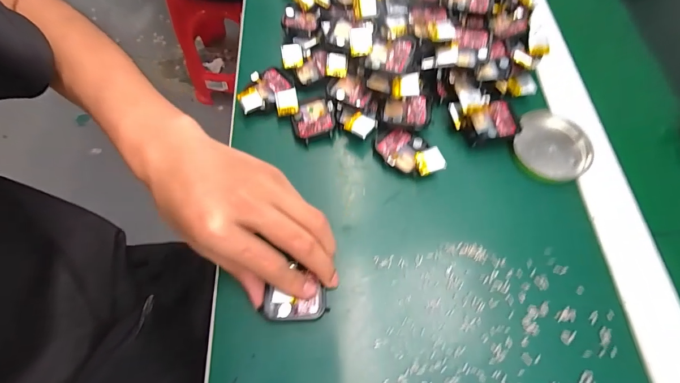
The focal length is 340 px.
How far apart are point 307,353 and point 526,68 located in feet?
0.990

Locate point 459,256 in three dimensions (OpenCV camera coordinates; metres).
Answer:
(0.092, 0.050, 0.261)

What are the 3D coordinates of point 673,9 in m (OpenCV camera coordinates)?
(1.499, -0.818, 1.529)

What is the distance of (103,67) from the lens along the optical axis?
10.49 inches

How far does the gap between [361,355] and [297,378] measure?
4.6 centimetres

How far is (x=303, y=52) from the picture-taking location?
0.331m

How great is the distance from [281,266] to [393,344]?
0.097 m

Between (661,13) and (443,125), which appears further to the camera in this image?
(661,13)

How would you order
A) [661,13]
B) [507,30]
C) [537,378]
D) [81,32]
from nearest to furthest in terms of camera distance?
1. [537,378]
2. [81,32]
3. [507,30]
4. [661,13]

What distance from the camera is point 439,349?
0.768ft

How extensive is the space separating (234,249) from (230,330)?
77 mm

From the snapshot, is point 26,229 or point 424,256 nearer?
point 424,256

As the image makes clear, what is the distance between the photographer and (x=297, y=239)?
0.689 feet

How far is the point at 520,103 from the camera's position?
0.308 metres

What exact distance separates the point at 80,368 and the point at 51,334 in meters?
0.042

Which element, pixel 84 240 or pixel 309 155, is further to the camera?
pixel 84 240

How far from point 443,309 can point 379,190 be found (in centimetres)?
10.4

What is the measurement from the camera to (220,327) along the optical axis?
0.239m

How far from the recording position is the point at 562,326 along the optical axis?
241 mm

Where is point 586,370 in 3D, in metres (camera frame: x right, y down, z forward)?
(0.167, 0.120, 0.229)

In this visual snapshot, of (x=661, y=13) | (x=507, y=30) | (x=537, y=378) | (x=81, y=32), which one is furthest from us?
(x=661, y=13)

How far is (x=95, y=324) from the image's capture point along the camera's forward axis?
33.7cm

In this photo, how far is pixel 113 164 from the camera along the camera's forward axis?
43.79 inches
